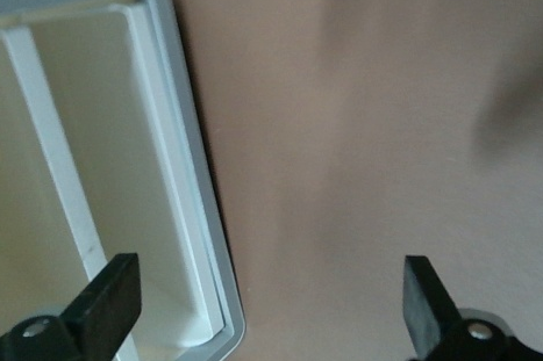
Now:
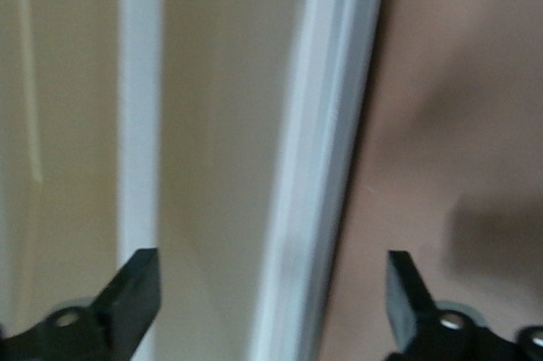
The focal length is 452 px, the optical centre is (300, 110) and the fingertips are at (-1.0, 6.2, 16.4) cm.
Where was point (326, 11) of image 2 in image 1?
[144, 32]
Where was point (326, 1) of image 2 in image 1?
[142, 26]
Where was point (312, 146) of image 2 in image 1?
[169, 122]
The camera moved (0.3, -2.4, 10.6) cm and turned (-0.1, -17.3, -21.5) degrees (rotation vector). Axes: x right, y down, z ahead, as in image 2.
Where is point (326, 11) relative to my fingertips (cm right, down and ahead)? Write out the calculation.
Match in image 1: (144, 32)
Lens distortion: small
With the camera's turn undone = (144, 32) rotated by (0.1, 17.3, 21.5) degrees = (320, 10)
Disparity in x = 320 - 326 = -6 px, too small to triangulate
Depth ≈ 17.8 cm
Right of the camera = (x - centre x) * depth / focal length = (326 - 300) * 17.8 / 452 = 1.0 cm
Down from the camera = (y - centre y) * depth / focal length = (11 - 110) * 17.8 / 452 = -3.9 cm
From the fingertips = (right, down, depth) - fingertips = (1.0, -3.9, 17.8) - (-1.0, 6.2, 16.4) = (2.0, -10.1, 1.4) cm
Is that point where the fingertips would close? no
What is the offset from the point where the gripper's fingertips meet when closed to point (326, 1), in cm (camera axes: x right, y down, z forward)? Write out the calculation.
Match in image 1: (142, 26)
Lens distortion: small
With the camera's turn undone = (142, 26) rotated by (0.1, 17.3, 21.5) degrees = (321, 4)
Disparity in x = 321 - 326 = -5 px, too small to triangulate
Depth ≈ 17.6 cm
Right of the camera = (x - centre x) * depth / focal length = (326 - 300) * 17.6 / 452 = 1.0 cm
Down from the camera = (y - centre y) * depth / focal length = (1 - 110) * 17.6 / 452 = -4.2 cm
From the fingertips = (right, down, depth) - fingertips = (1.0, -4.2, 17.6) - (-1.0, 6.2, 16.4) = (2.0, -10.4, 1.2) cm
Is that point where the fingertips would close? no
